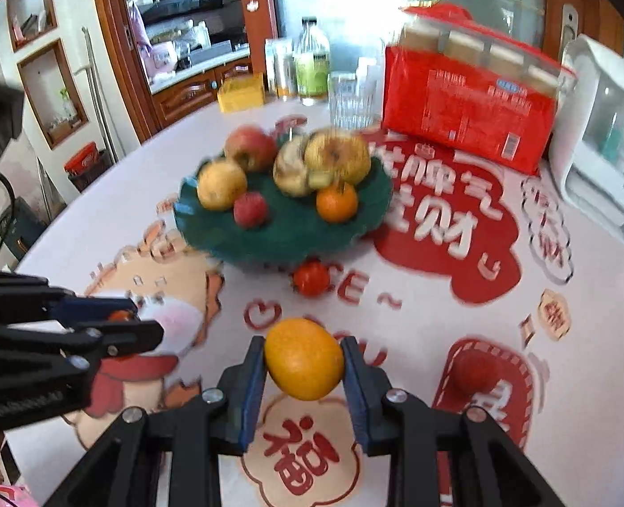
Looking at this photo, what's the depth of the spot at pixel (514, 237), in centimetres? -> approx. 25.5 cm
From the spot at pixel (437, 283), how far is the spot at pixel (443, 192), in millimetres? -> approx. 143 mm
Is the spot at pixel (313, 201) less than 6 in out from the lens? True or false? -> false
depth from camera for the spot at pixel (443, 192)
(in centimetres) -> approx. 30.7 cm
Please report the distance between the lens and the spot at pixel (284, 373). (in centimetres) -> approx. 9.5 cm
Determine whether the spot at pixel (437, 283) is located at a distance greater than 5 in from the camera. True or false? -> true
